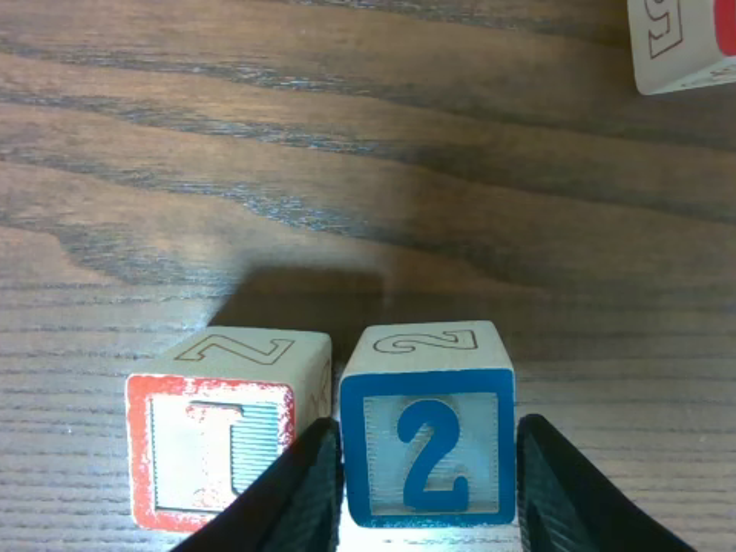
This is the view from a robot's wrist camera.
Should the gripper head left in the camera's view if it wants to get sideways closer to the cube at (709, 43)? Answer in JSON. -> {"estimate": "no"}
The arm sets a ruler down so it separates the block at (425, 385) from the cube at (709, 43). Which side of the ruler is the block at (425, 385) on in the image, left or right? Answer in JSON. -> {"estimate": "left"}
